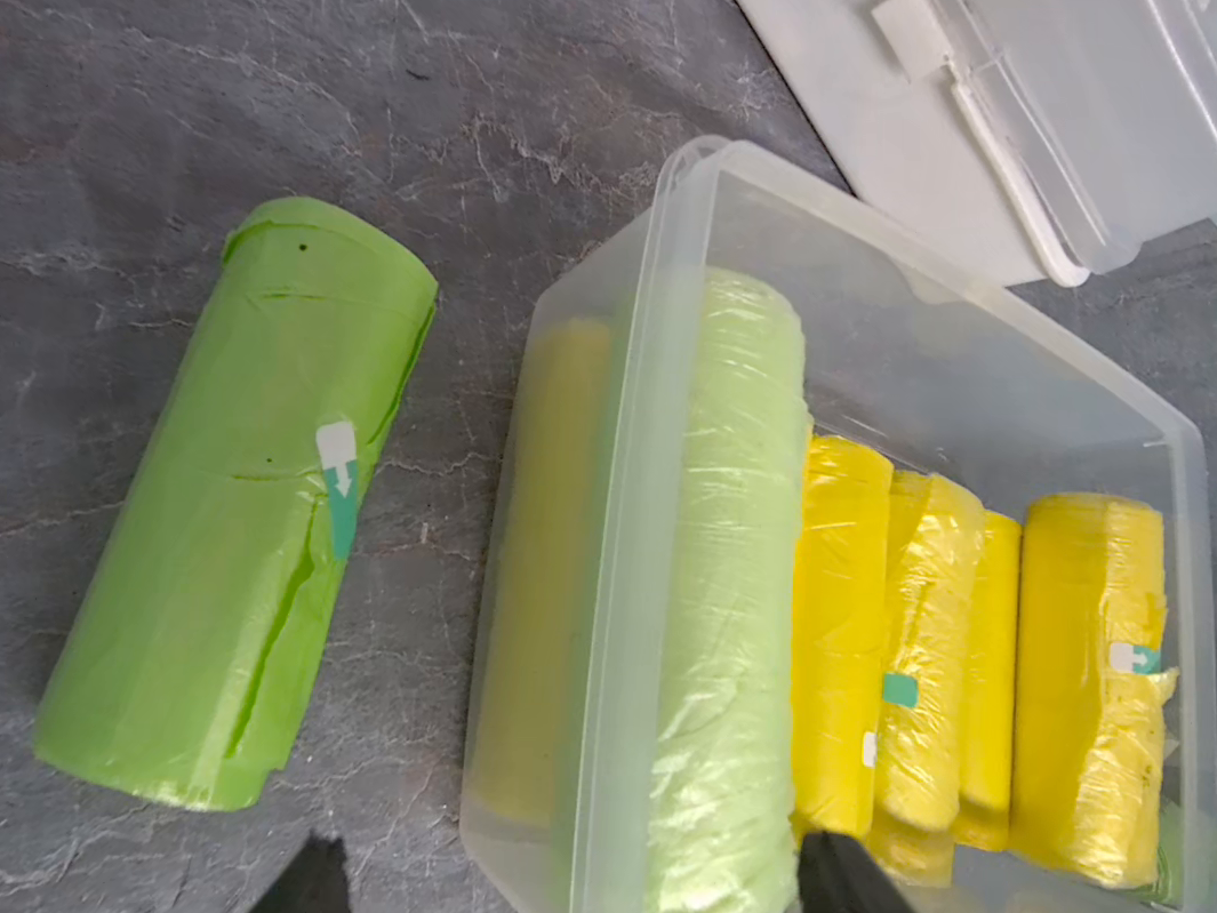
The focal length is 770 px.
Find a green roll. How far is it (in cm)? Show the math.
Location: (185, 671)
Edge pixels: (139, 466), (349, 545)
Apparent size = √((349 − 139)² + (545 − 466)²) = 224 px
Actual size ≈ 4.7 cm
Depth = focal length × actual size ÷ apparent size = 770 × 4.7 ÷ 224 = 16.2 cm
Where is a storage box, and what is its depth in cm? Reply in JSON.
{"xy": [947, 376], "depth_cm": 30.0}
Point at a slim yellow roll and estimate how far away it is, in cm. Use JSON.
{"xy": [1093, 686], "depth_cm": 29.6}
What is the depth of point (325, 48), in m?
0.228
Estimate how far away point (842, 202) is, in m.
0.205
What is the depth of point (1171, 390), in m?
0.560
